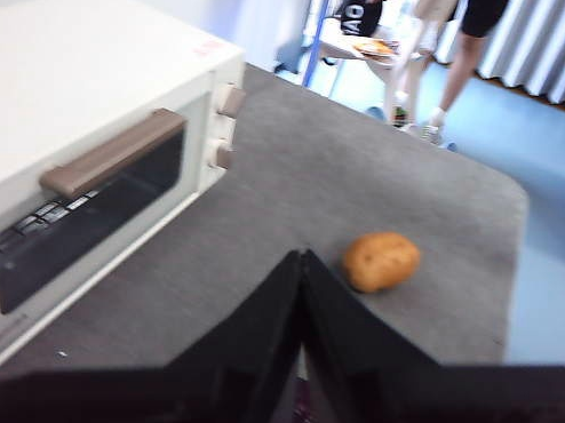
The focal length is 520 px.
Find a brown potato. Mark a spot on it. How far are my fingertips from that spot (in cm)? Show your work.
Where the fingertips would meet: at (304, 287), depth: about 12.3 cm
Brown potato: at (379, 260), depth: about 57.3 cm
Forward = object depth - fingertip depth = 57.3 - 12.3 = 45.0 cm
Right of the fingertips: about 8.6 cm
Down from the fingertips: about 7.8 cm
Straight-line distance = sqrt(forward^2 + right^2 + down^2) = sqrt(45.0^2 + 8.6^2 + 7.8^2) = 46.5 cm
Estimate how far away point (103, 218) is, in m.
0.464
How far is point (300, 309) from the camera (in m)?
0.110
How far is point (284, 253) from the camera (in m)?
0.616
